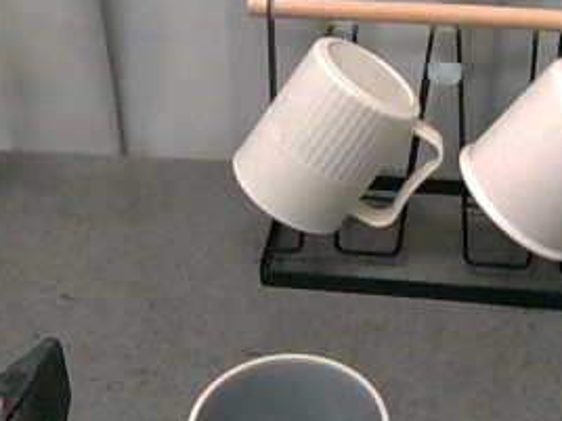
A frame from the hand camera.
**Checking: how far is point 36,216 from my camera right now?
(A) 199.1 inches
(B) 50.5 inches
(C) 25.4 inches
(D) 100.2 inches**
C

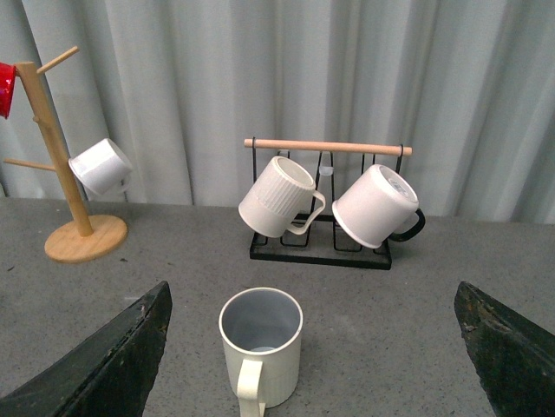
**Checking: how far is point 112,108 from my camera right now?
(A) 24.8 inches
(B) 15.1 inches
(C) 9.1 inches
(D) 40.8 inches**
A

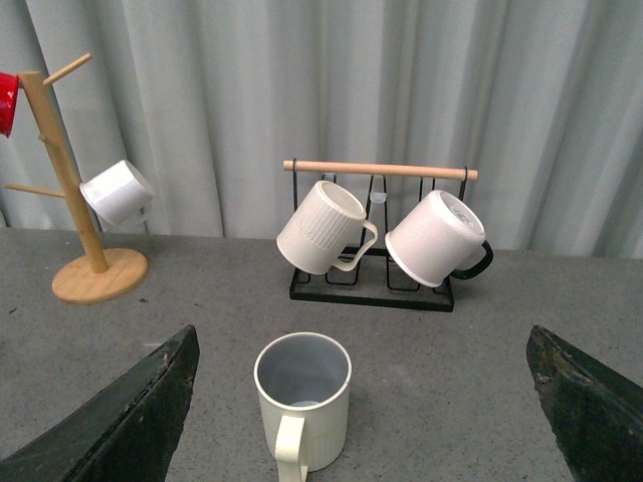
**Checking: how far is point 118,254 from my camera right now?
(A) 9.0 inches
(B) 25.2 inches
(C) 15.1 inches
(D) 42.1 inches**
B

